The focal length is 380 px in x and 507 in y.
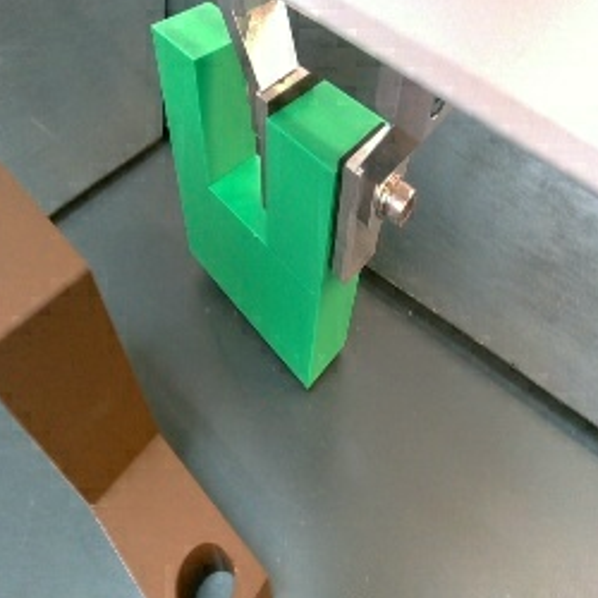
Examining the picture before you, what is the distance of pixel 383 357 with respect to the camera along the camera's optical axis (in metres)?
0.207

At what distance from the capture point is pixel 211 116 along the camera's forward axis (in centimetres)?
16.7

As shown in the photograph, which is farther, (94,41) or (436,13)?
(94,41)

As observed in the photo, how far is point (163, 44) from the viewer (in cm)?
16.1

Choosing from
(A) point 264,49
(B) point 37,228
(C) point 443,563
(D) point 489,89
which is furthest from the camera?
(C) point 443,563

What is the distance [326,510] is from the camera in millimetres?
165

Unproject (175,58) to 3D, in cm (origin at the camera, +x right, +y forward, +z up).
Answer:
(-5.3, 15.9, 7.8)

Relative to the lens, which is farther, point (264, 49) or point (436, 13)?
point (264, 49)

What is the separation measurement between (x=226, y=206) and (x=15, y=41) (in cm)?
19.2

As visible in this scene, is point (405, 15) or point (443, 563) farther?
point (443, 563)

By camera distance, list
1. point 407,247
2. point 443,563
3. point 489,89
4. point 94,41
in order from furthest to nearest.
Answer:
point 94,41 → point 407,247 → point 443,563 → point 489,89

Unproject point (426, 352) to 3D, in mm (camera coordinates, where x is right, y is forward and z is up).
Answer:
(71, 209, -22)

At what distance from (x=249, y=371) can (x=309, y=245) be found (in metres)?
0.078

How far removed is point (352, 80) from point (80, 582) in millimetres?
242

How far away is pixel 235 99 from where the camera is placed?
0.569 feet

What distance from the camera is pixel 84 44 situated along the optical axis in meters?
0.270

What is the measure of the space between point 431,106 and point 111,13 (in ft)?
0.933

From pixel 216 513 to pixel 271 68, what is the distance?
0.397 feet

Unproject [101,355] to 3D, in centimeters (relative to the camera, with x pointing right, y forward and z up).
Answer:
(-5.9, 11.1, -1.3)

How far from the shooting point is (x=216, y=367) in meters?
0.201

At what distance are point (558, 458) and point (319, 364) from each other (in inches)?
4.67

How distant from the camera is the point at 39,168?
0.250m

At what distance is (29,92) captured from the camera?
24.8cm
